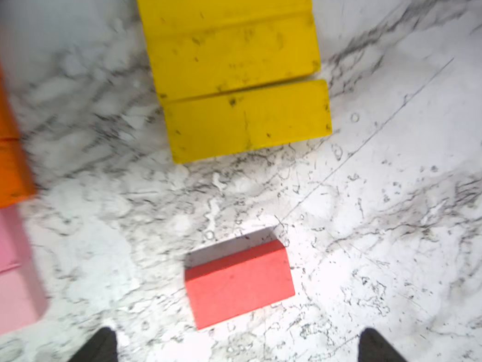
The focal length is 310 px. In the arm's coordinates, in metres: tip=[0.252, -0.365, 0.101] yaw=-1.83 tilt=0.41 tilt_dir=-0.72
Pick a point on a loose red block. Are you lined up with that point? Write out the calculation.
Loose red block: pixel (238, 283)
Spot straight below the gripper: (201, 244)
Offset right in the picture ≈ 0.019 m
Offset up in the picture ≈ -0.019 m
Picture right, in the arm's axes = (cos(yaw), sin(yaw)) = (cos(-1.83), sin(-1.83)) = (-0.256, -0.967)
Picture up, in the arm's axes = (-sin(yaw), cos(yaw)) = (0.967, -0.256)
Move = offset right * picture right + offset up * picture up = 0.019 * (-0.256, -0.967) + (-0.019) * (0.967, -0.256) = (-0.023, -0.014) m
New position = tip + move = (0.252, -0.365) + (-0.023, -0.014) = (0.229, -0.379) m
Length of the move = sqrt((-0.023)^2 + (-0.014)^2) = 0.027 m
Lined up (within 0.02 m)? 0.027 >= 0.02, so no
